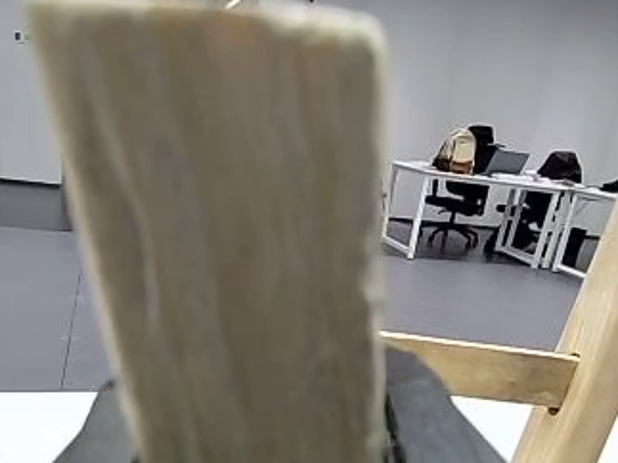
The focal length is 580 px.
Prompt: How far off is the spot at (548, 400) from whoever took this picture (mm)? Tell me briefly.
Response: The spot at (548, 400) has a depth from the camera of 244 mm.

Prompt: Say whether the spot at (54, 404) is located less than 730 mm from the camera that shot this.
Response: Yes

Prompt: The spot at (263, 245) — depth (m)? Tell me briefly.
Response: Seen from the camera, the spot at (263, 245) lies at a depth of 0.054 m.

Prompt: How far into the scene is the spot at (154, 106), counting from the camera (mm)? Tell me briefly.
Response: The camera sees the spot at (154, 106) at a depth of 52 mm.

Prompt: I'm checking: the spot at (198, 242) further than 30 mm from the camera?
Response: Yes

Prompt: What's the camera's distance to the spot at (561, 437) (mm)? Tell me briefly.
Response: In camera coordinates, the spot at (561, 437) has a depth of 240 mm.

